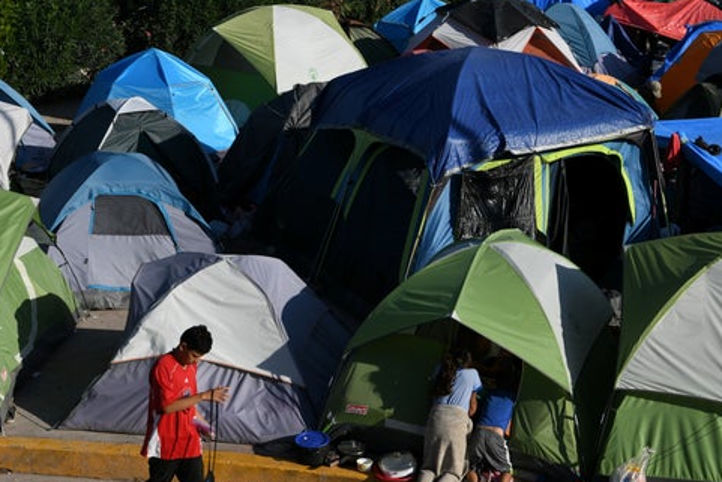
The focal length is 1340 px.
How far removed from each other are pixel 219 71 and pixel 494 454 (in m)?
9.03

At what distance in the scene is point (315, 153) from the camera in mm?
11894

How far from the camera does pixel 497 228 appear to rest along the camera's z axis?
1069 cm

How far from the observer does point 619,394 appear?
8.25 metres

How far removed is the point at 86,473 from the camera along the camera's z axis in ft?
28.1

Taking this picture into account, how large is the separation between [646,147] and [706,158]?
2.15 ft

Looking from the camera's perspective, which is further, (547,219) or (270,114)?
(270,114)

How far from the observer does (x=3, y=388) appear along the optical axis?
9007mm

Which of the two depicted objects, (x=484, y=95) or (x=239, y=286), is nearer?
(x=239, y=286)

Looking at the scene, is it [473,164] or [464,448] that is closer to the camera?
[464,448]

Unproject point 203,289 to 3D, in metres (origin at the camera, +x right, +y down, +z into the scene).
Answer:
(-1.08, 0.33, 9.11)

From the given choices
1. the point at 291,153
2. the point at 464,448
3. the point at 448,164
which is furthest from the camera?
the point at 291,153

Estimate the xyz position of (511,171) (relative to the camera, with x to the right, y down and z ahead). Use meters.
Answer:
(1.19, -0.55, 10.72)

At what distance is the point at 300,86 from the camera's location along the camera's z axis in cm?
1357

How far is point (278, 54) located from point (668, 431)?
8.86 m

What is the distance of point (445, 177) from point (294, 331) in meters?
1.95

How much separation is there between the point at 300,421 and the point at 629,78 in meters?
11.0

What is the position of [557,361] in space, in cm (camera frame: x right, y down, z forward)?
(123, 75, 845)

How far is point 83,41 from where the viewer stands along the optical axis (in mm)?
17530

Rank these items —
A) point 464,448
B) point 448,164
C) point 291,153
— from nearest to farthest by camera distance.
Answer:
point 464,448 < point 448,164 < point 291,153

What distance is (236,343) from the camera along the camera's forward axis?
9.05 meters

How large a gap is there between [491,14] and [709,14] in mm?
4684

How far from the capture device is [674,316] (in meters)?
8.37
